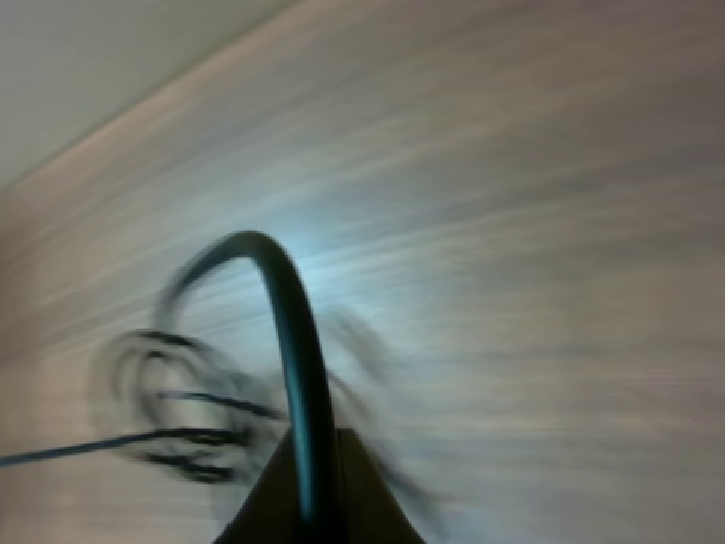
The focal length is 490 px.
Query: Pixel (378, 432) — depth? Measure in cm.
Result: About 38.7 cm.
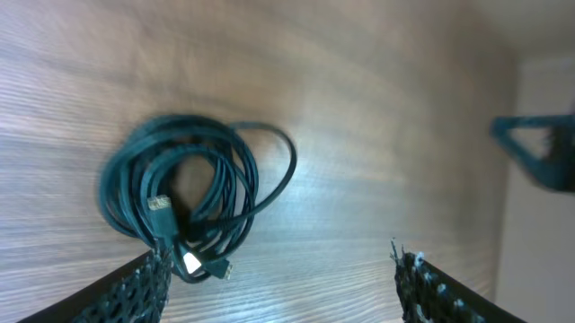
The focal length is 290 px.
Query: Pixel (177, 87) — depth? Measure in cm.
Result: About 24.3 cm.
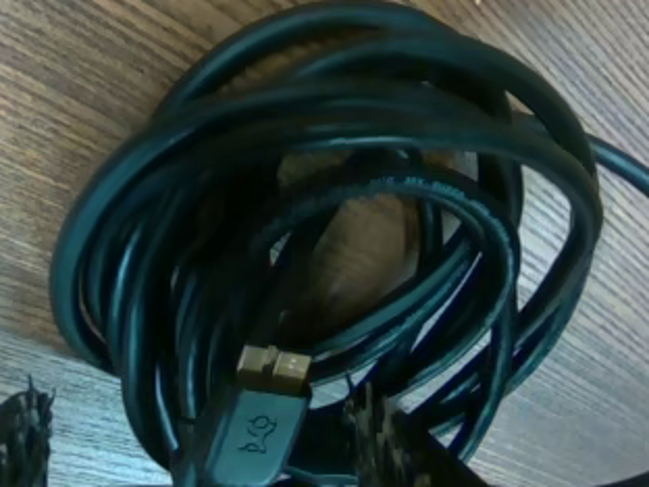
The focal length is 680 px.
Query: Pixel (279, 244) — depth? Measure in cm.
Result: About 12.5 cm.
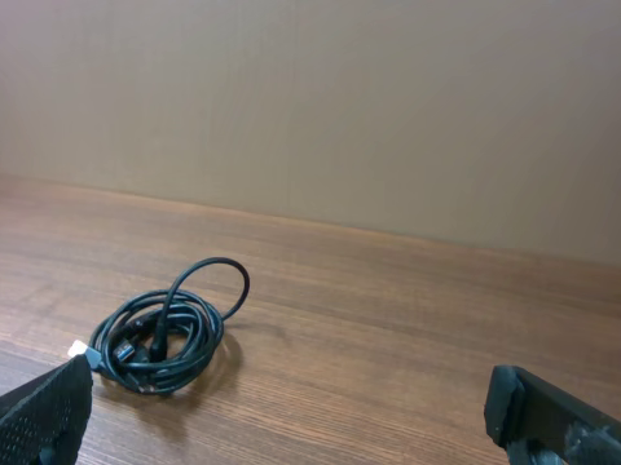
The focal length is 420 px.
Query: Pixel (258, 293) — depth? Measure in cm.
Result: About 46.7 cm.
